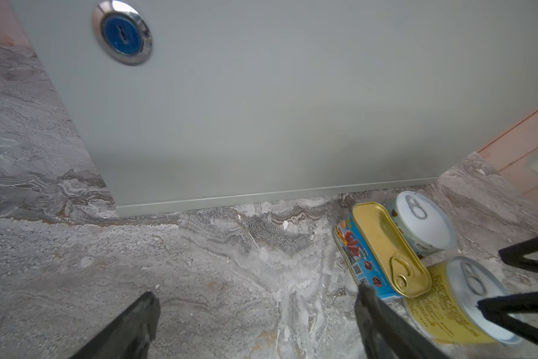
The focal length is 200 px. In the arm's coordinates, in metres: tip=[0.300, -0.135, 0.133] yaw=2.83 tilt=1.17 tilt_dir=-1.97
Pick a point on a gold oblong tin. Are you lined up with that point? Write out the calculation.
Gold oblong tin: pixel (405, 271)
Spot straight below the gripper: (224, 332)
Error right in the image ≈ 0.183 m
Error up in the image ≈ 0.048 m
Image right, in the arm's axes = (cos(yaw), sin(yaw)) = (cos(2.83), sin(2.83)) = (-0.952, 0.307)
Image up, in the arm's axes = (-sin(yaw), cos(yaw)) = (-0.307, -0.952)
Move = error right * image right + error up * image up = 0.183 * (-0.952, 0.307) + 0.048 * (-0.307, -0.952) = (-0.189, 0.010) m
Goal = tip + move = (0.300, -0.135) + (-0.189, 0.010) = (0.111, -0.125) m
Length of the move = sqrt((-0.189)^2 + 0.010^2) = 0.189 m
Lined up (within 0.02 m)? 0.189 >= 0.02, so no
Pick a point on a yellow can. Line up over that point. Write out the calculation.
Yellow can: pixel (445, 312)
Spot straight below the gripper: (224, 332)
Error right in the image ≈ 0.207 m
Error up in the image ≈ 0.014 m
Image right, in the arm's axes = (cos(yaw), sin(yaw)) = (cos(2.83), sin(2.83)) = (-0.952, 0.307)
Image up, in the arm's axes = (-sin(yaw), cos(yaw)) = (-0.307, -0.952)
Move = error right * image right + error up * image up = 0.207 * (-0.952, 0.307) + 0.014 * (-0.307, -0.952) = (-0.201, 0.050) m
Goal = tip + move = (0.300, -0.135) + (-0.201, 0.050) = (0.099, -0.085) m
Length of the move = sqrt((-0.201)^2 + 0.050^2) = 0.207 m
Lined up before the move (within 0.02 m)? 0.207 >= 0.02, so no
